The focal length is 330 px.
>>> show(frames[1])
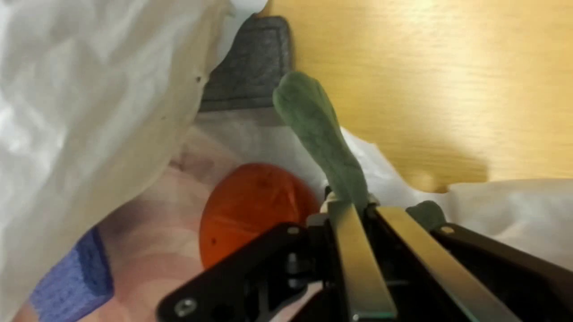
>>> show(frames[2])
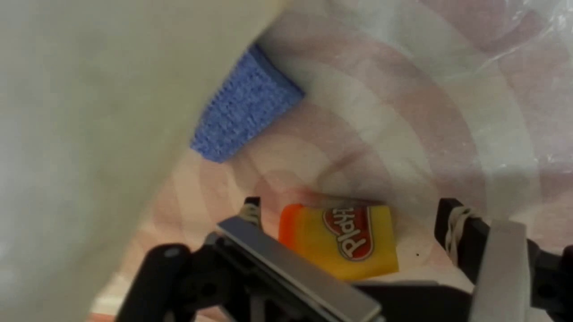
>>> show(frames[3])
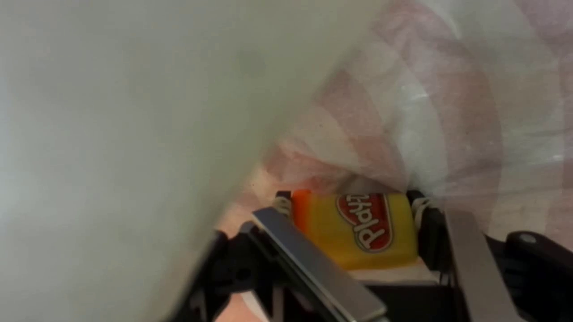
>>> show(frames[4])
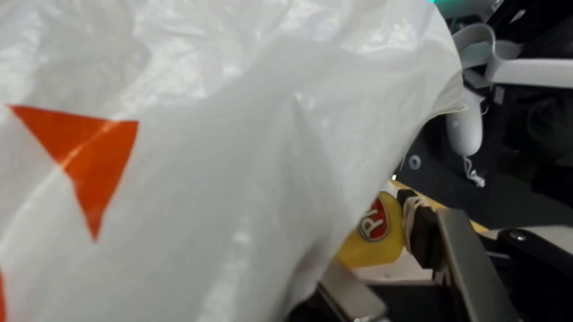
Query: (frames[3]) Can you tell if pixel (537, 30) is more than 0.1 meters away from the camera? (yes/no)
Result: yes
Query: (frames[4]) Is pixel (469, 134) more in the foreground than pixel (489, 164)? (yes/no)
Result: yes
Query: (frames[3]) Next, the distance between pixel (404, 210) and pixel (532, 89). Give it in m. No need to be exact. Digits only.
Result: 0.07
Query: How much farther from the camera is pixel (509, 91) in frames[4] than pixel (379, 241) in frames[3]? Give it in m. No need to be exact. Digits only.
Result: 0.37
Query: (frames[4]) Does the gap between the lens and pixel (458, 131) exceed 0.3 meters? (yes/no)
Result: yes
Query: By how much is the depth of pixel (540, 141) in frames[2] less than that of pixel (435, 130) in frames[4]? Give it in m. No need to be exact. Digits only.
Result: 0.31
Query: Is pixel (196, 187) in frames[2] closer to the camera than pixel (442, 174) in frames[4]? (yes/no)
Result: yes
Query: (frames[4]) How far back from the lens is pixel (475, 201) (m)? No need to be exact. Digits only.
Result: 0.46
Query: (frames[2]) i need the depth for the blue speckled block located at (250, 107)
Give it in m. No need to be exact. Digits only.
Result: 0.17
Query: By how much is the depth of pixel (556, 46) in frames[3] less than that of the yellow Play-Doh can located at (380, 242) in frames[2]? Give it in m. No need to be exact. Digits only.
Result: 0.04
